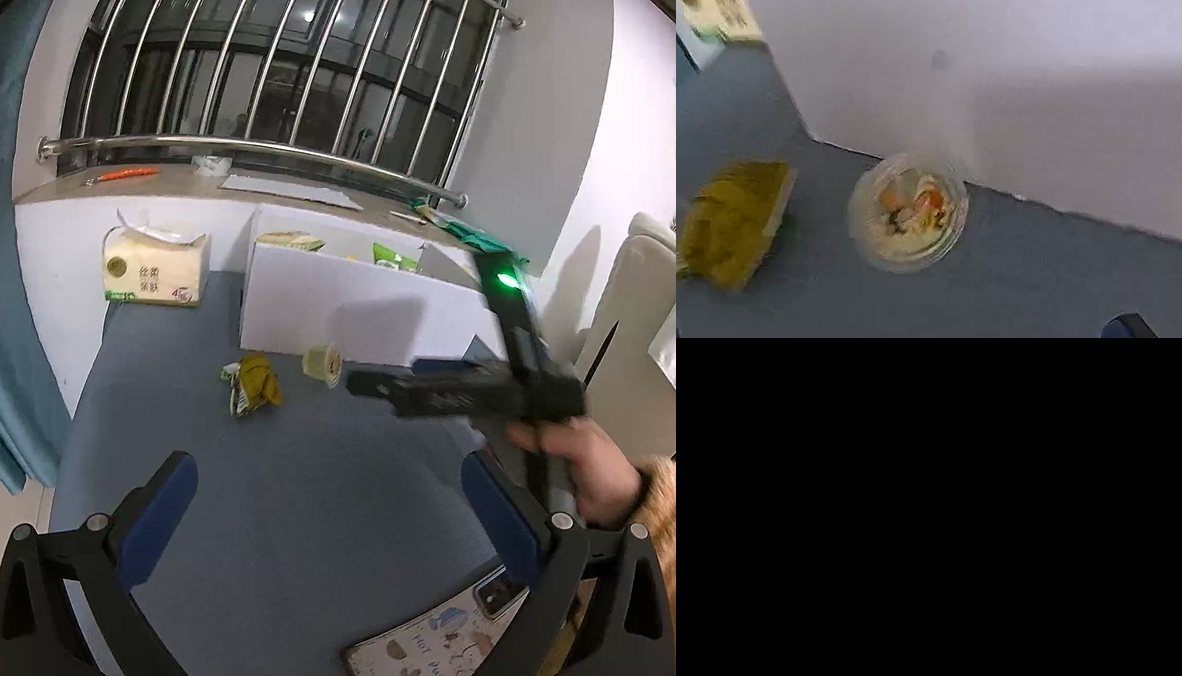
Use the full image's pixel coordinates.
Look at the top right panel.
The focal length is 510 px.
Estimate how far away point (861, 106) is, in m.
0.223
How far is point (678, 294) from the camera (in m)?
0.220
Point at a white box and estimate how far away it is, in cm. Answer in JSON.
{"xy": [1102, 66], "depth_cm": 14.1}
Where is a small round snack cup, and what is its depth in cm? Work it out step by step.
Location: (909, 215)
Opposite edges: (857, 181), (951, 247)
Size in the image = √((951 - 857)² + (247 - 181)²) = 115 px
Physical size ≈ 4.4 cm
Depth = focal length · physical size / size in the image = 510 · 4.4 / 115 = 19.5 cm
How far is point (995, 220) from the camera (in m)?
0.205
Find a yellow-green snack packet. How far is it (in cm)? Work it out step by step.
Location: (734, 224)
Opposite edges: (702, 279), (765, 162)
Size in the image = √((765 - 702)² + (279 - 162)²) = 133 px
Physical size ≈ 5.8 cm
Depth = focal length · physical size / size in the image = 510 · 5.8 / 133 = 22.2 cm
